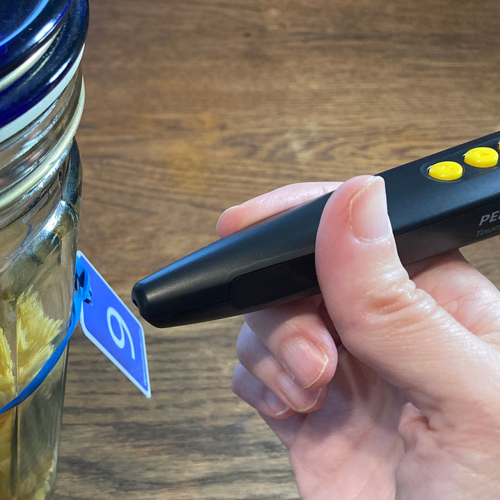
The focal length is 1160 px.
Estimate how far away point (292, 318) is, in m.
0.29
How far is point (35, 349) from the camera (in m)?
0.27
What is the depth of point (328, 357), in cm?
28.1
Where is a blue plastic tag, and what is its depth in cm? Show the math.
Pixel: (114, 329)
Opposite edges: (76, 253), (149, 396)
Span in pixels = √((149 − 76)² + (396 − 253)²) = 161 px
True span ≈ 4.1 cm
Distance = focal length × true span ÷ span in pixels = 1160 × 4.1 ÷ 161 = 29.5 cm
